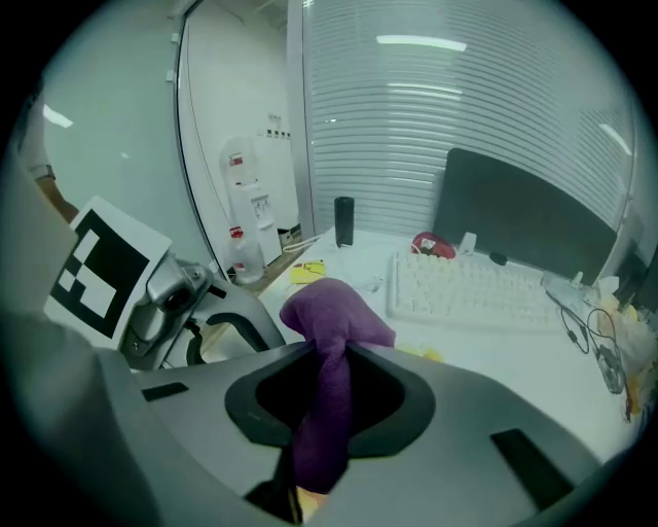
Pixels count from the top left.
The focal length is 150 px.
Say the depth of the point at [253, 183]. Measure in m. Number only.
1.273
For the log: distance between the point at [389, 362] and the point at [297, 180] (m)? Number only.
0.536
Give me the range from the camera to the purple cloth at [335, 314]. Measure in m. Number only.
0.111
